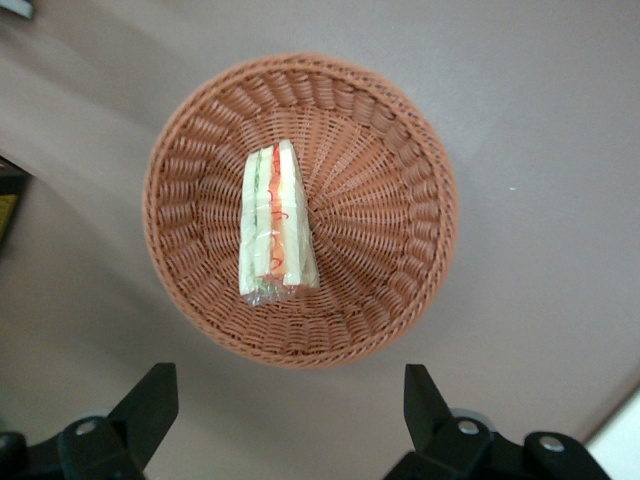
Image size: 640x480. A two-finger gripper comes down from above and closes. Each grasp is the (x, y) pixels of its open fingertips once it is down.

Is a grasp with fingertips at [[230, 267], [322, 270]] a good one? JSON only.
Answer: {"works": true}

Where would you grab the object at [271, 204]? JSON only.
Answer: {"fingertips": [[225, 242], [320, 237]]}

